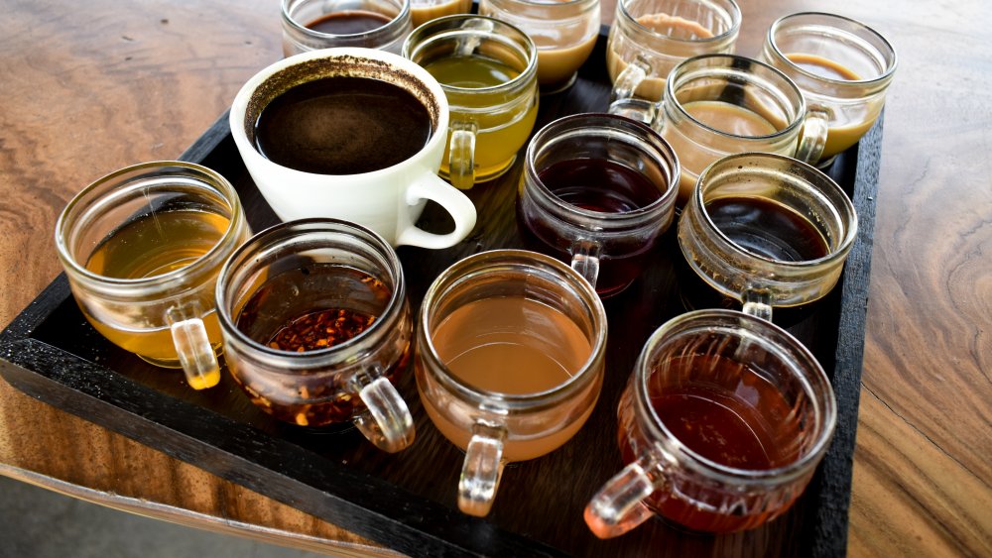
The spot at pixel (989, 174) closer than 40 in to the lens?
Yes
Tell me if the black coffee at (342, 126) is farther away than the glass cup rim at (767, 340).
Yes
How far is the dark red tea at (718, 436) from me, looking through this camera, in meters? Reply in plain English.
In camera coordinates, the dark red tea at (718, 436) has a depth of 0.361 m.
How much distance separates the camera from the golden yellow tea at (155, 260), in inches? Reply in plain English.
From the viewpoint of this photo, the golden yellow tea at (155, 260) is 15.9 in away.
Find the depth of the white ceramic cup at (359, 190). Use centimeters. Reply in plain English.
The camera sees the white ceramic cup at (359, 190) at a depth of 38.1 cm.
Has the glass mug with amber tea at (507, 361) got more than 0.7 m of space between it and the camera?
No
